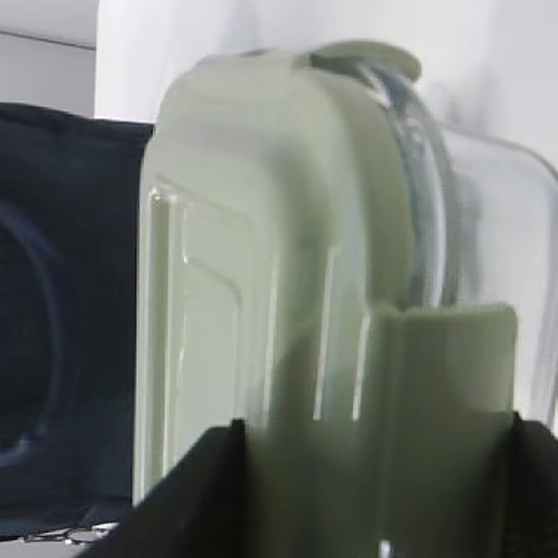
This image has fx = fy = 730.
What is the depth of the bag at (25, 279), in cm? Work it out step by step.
True size: about 22.9 cm
Endpoints: (25, 106), (25, 534)
Size in pixels = 534 - 106 = 428 px
Depth = focal length * true size / size in pixels = 730 * 22.9 / 428 = 39.1 cm
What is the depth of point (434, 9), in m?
0.280
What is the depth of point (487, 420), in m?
0.101
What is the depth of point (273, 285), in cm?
10.0
